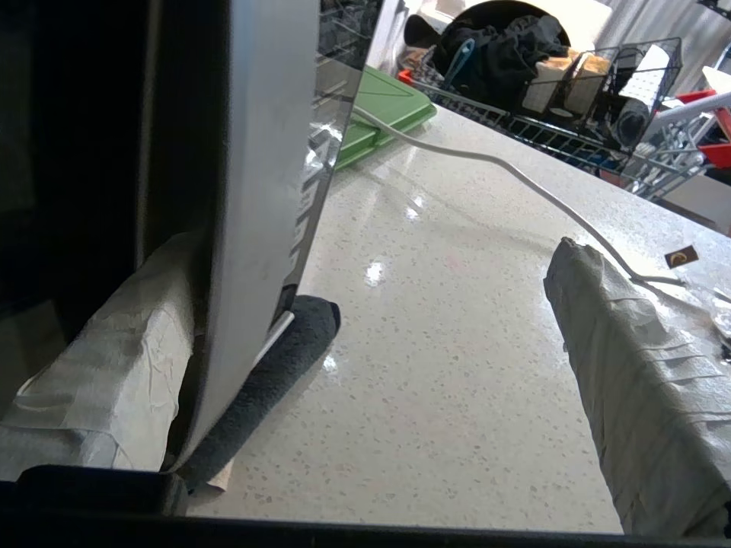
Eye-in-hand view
Locate a green board and estimate the distance from the camera (inches). Answer not visible if you can't see it.
Answer: (384,106), 22.9 inches
Report the depth value at pixel (662,65).
Answer: About 43.3 inches.
Say the depth of pixel (431,221).
Answer: About 18.7 inches.
